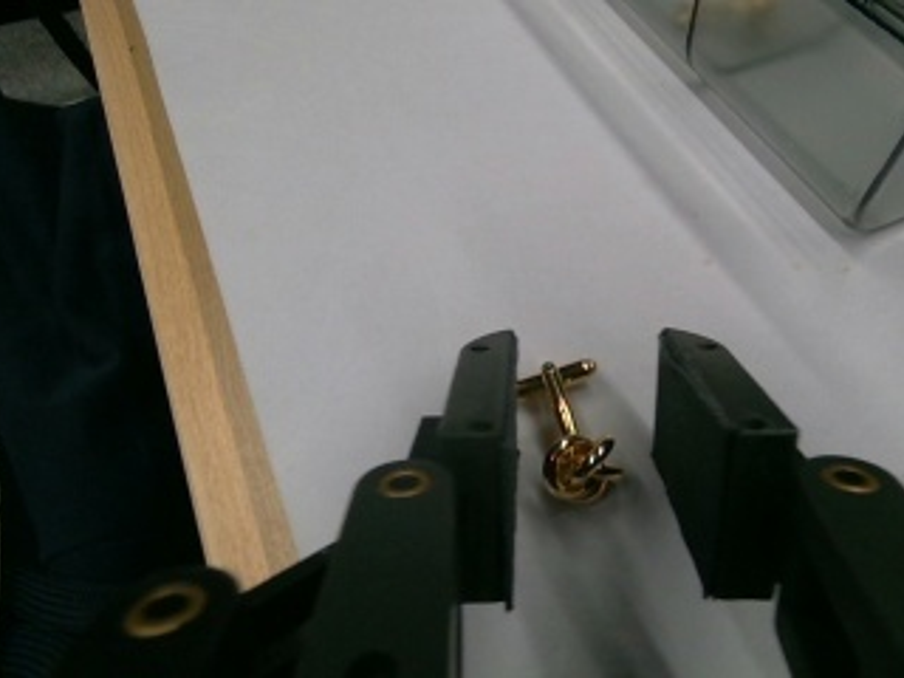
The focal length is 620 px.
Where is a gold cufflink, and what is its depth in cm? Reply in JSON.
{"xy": [580, 476], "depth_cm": 10.3}
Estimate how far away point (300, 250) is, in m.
0.135
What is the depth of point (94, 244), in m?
0.209
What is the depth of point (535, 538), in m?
0.102
